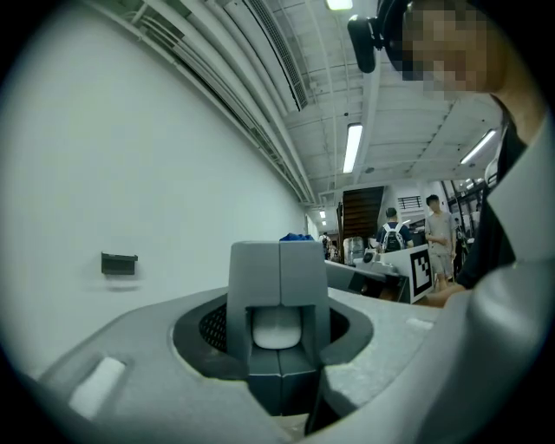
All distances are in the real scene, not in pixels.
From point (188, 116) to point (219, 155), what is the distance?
0.454 m

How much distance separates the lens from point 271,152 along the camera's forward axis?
2.026 meters

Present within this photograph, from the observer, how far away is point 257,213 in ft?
5.487

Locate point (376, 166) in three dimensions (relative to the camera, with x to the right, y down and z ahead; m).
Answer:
(2.401, -1.219, 2.475)

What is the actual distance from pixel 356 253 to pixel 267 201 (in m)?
3.380

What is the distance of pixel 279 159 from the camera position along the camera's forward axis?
215.5 centimetres

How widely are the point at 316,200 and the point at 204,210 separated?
366.3cm

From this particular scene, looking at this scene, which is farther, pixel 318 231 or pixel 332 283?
pixel 318 231

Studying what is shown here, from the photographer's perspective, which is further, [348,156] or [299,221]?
[299,221]

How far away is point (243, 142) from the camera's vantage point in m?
1.536

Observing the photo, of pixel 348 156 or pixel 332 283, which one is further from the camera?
pixel 348 156

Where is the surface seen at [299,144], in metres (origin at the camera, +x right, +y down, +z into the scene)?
(0.453, -1.320, 2.104)

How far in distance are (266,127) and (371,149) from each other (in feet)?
6.829

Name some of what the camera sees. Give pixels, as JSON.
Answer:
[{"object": "handle", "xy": [280, 278]}]

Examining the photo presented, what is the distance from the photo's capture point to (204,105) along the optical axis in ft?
3.075

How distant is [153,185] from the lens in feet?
1.957

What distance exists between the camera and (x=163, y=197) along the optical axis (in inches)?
25.72

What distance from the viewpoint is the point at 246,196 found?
1.505m
